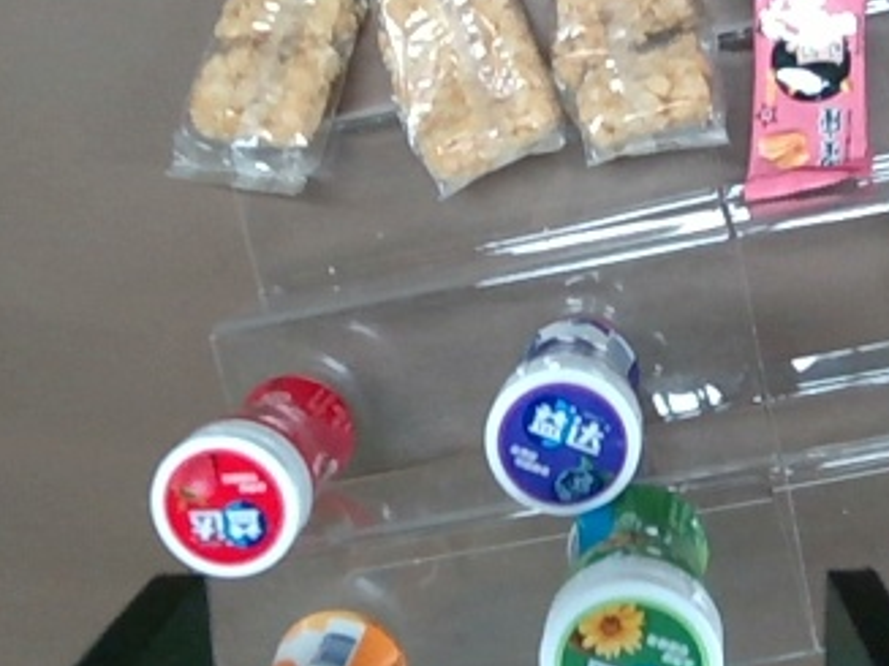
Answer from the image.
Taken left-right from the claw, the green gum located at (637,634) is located 22 millimeters to the right.
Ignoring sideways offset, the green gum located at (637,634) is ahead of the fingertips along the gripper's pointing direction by 140 millimeters.
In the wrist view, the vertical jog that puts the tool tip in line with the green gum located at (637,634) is 86 millimeters down.
